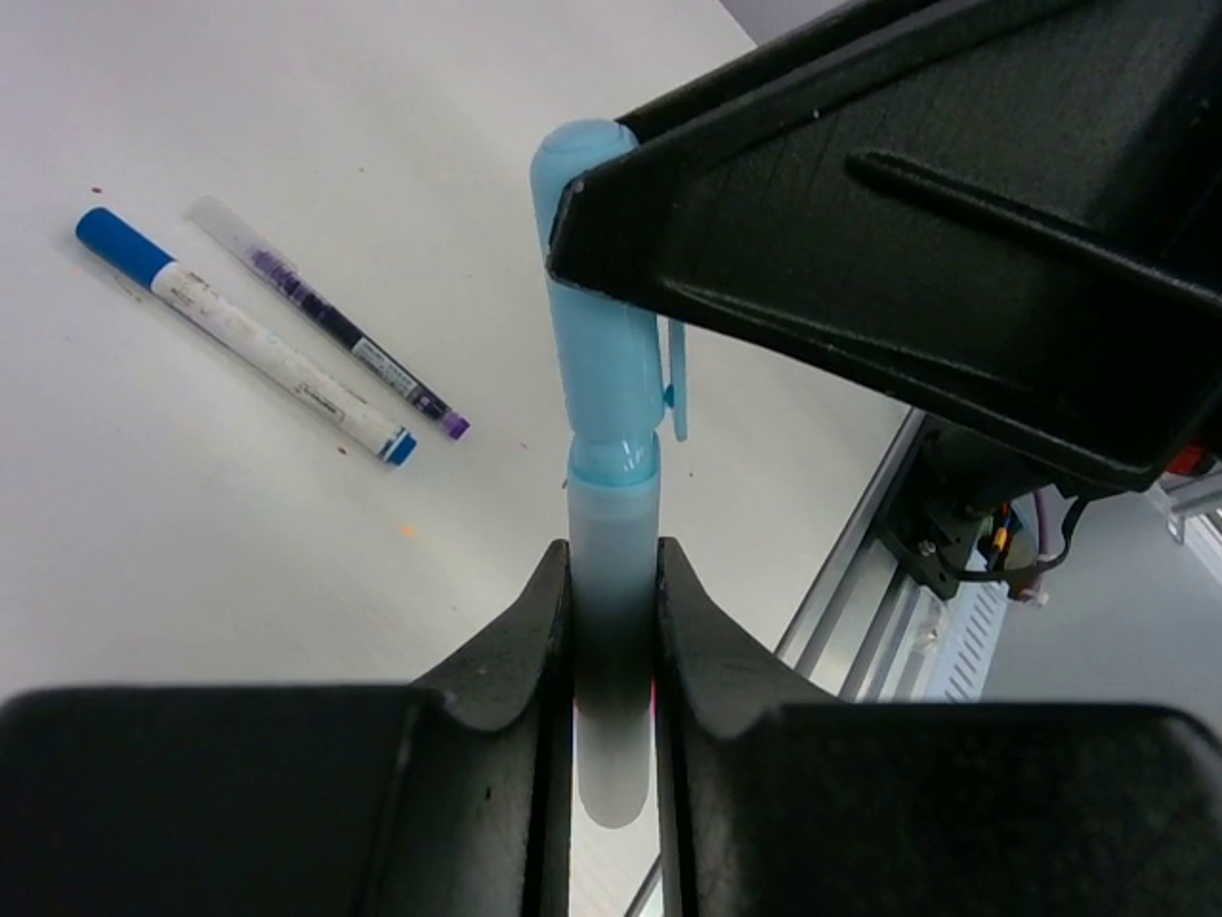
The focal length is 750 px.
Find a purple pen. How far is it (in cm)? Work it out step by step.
Location: (331, 321)
Endpoints: (196, 202), (465, 431)
Apparent span = √((465 - 196)² + (431 - 202)²) = 353 px
Actual span ≈ 14.6 cm
Distance from the camera = focal length × actual span / apparent span = 750 × 14.6 / 353 = 31.0 cm
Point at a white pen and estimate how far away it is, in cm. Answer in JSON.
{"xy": [611, 728], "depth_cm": 13.2}
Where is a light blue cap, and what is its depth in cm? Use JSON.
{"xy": [604, 363], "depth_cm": 9.8}
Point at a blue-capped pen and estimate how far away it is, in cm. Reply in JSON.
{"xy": [249, 333], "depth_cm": 28.6}
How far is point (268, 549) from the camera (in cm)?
27.0
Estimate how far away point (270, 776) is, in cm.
3.2
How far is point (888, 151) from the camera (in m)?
0.08
